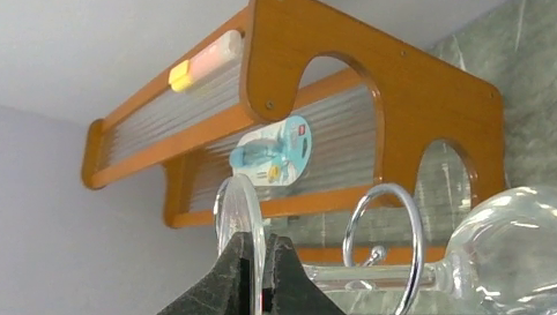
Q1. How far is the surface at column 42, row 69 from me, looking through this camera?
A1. About 0.726 m from the camera.

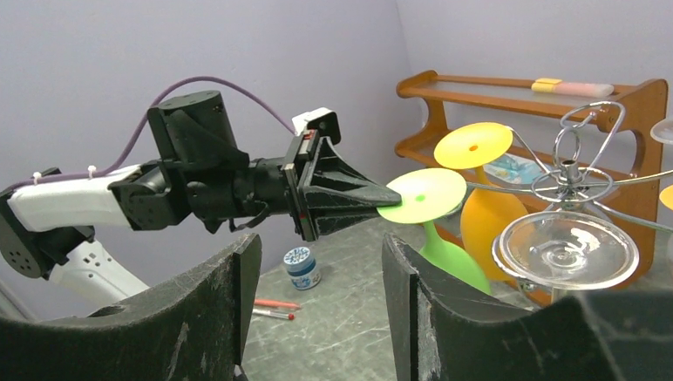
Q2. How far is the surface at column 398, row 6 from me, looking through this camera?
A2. About 0.951 m from the camera.

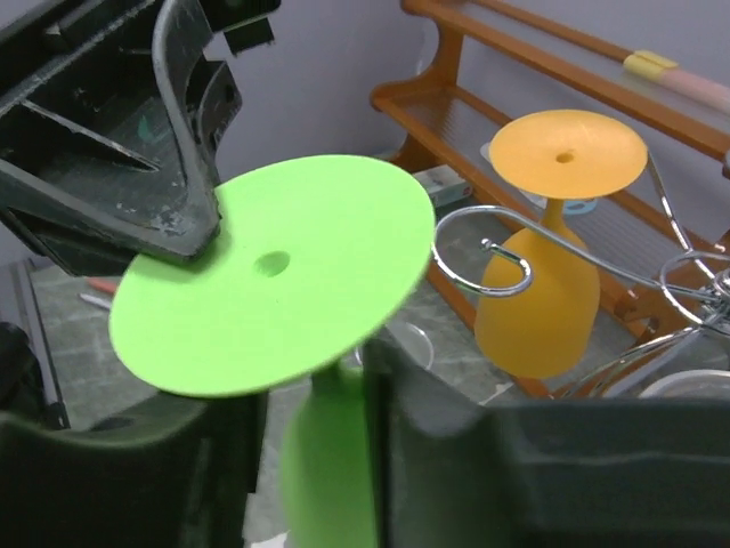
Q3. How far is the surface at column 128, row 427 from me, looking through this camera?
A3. About 0.068 m from the camera.

